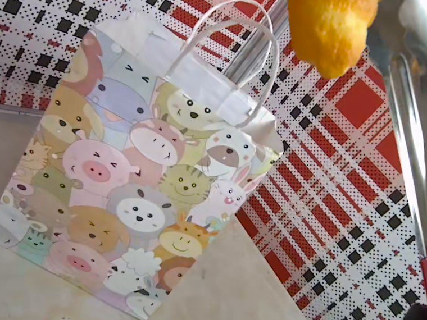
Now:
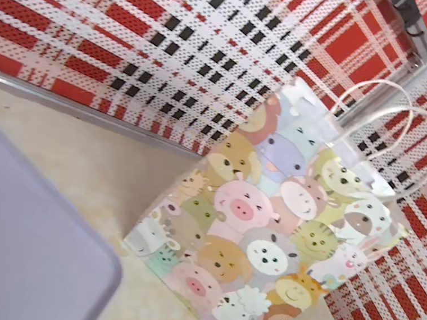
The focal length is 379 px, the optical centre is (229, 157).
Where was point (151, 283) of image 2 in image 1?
[27, 272]
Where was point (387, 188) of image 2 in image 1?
[265, 114]
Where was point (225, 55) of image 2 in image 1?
[83, 4]
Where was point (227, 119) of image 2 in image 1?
hidden
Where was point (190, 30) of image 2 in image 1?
out of view
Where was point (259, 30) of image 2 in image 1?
out of view
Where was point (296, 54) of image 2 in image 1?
out of view
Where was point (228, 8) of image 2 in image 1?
out of view
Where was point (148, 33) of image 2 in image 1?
out of view
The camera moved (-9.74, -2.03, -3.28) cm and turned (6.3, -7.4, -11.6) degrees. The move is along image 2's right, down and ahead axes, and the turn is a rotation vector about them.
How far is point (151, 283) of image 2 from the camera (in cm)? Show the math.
Same point in image 1: (27, 272)
Lens distortion: small, but non-square pixels can throw off triangulation
Depth ~ 46.4 cm
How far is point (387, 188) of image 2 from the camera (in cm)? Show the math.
Same point in image 1: (265, 114)
Lens distortion: small
Without the rotation = (265, 114) rotated by (-6.3, 7.4, 11.6) degrees = (319, 168)
Disparity in x = 319 - 387 = -68 px
Pixels from centre = 319 - 229 = 90 px
Depth = (focal length * move right - pixels from centre * move ahead) / disparity = (379 * (-9.74) - 90 * (-3.28)) / (-68) = (-3691.46 - (-295.2)) / (-68) = -3396.26 / (-68) = 49.9 cm
